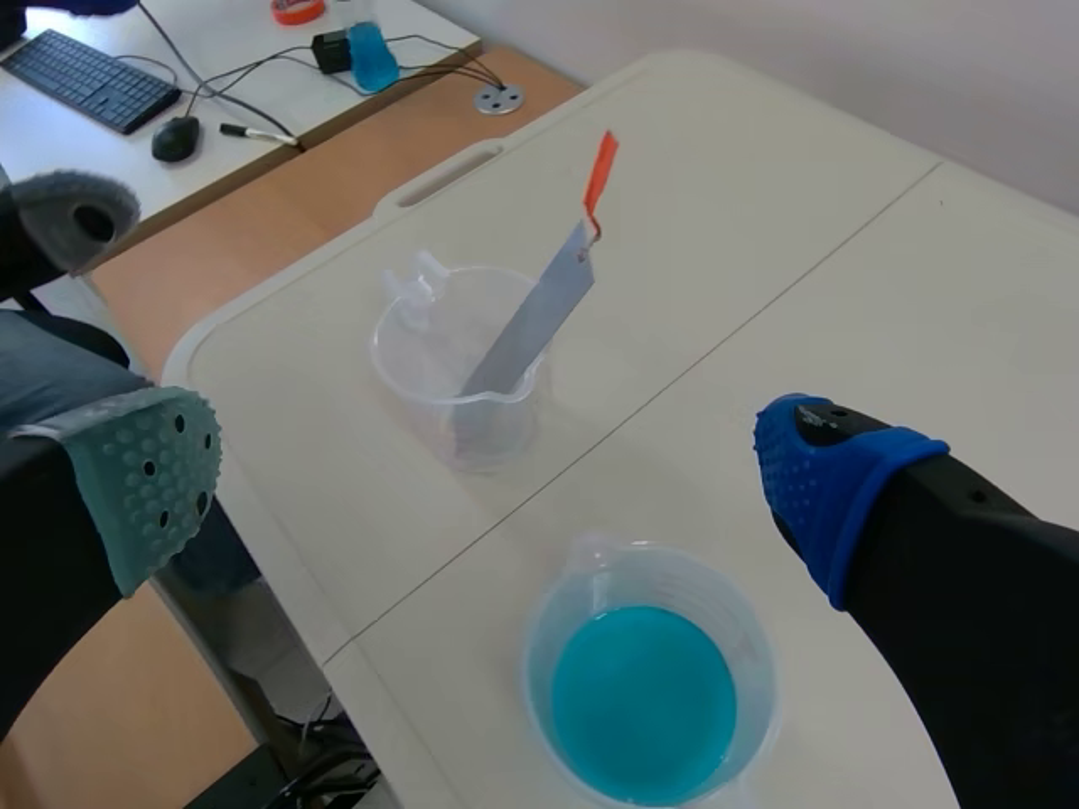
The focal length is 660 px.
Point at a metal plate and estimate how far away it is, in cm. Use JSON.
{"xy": [493, 101], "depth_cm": 96.8}
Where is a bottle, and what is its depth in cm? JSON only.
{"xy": [376, 71], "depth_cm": 99.1}
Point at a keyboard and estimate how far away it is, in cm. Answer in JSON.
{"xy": [98, 85], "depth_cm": 107.4}
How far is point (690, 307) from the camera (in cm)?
43.7
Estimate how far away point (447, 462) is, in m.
0.378
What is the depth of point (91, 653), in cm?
56.4
